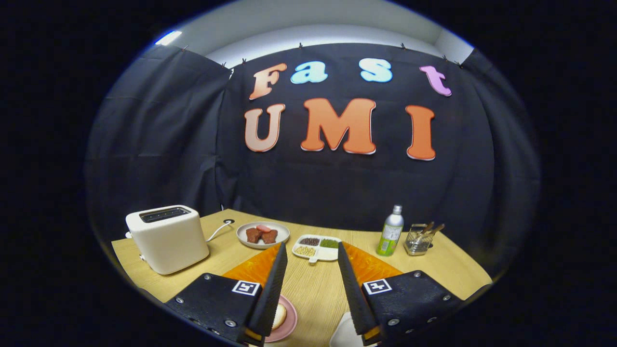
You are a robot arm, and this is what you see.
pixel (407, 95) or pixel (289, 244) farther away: pixel (407, 95)
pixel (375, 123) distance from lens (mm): 678
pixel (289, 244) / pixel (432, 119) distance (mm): 928
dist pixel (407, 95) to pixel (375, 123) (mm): 293
